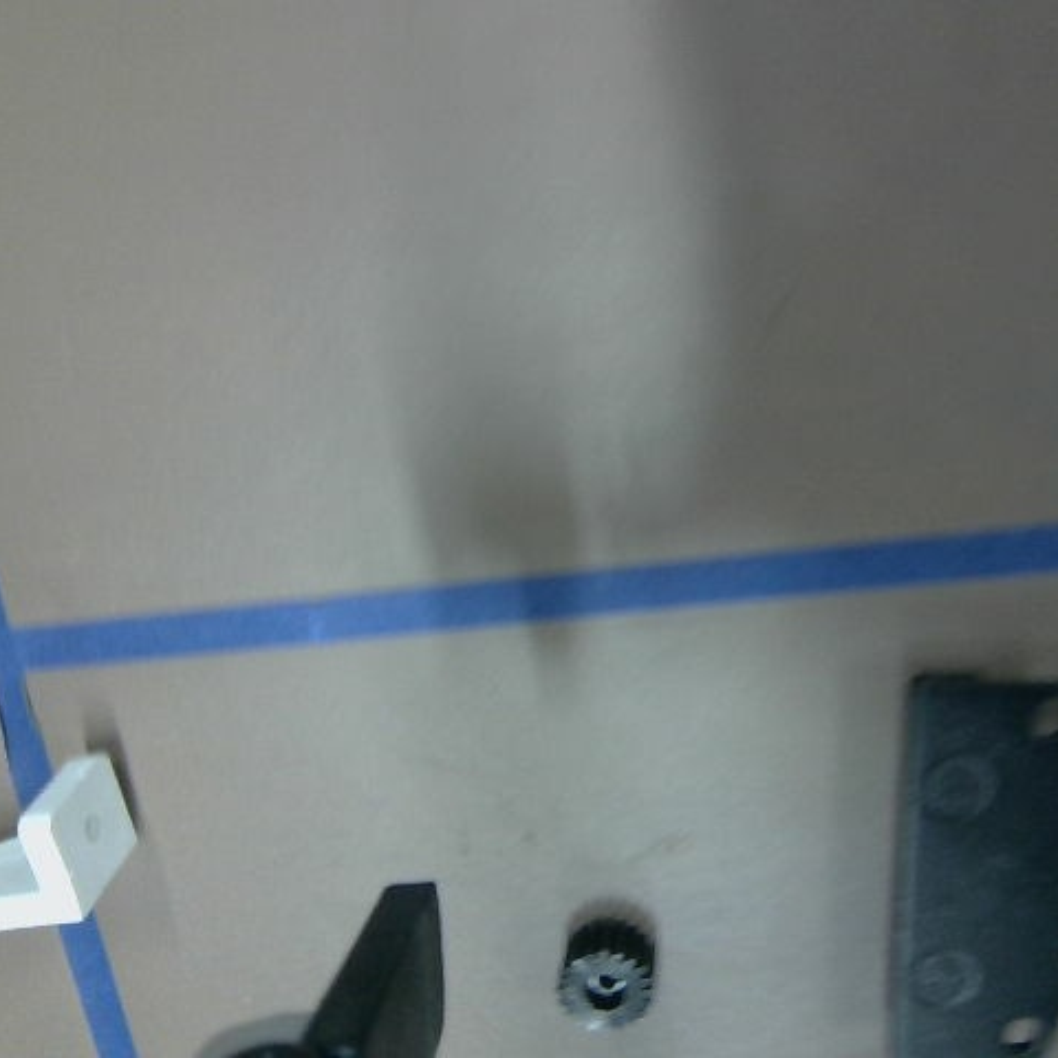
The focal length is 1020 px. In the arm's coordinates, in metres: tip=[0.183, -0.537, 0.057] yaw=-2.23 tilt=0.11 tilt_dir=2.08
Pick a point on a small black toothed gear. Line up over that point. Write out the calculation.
Small black toothed gear: at (609, 957)
Where the gripper would land: (739, 744)
Error right in the picture ~ -0.029 m
Error up in the picture ~ -0.046 m
Picture right, in the arm's axes = (cos(yaw), sin(yaw)) = (cos(-2.23), sin(-2.23)) = (-0.612, -0.790)
Picture up, in the arm's axes = (-sin(yaw), cos(yaw)) = (0.790, -0.612)
Move = error right * picture right + error up * picture up = -0.029 * (-0.612, -0.790) + (-0.046) * (0.790, -0.612) = (-0.019, 0.051) m
Goal = tip + move = (0.183, -0.537) + (-0.019, 0.051) = (0.164, -0.486) m
Length of the move = sqrt((-0.019)**2 + 0.051**2) = 0.054 m
Lined up to begin with (within 0.02 m)? 0.054 >= 0.02, so no
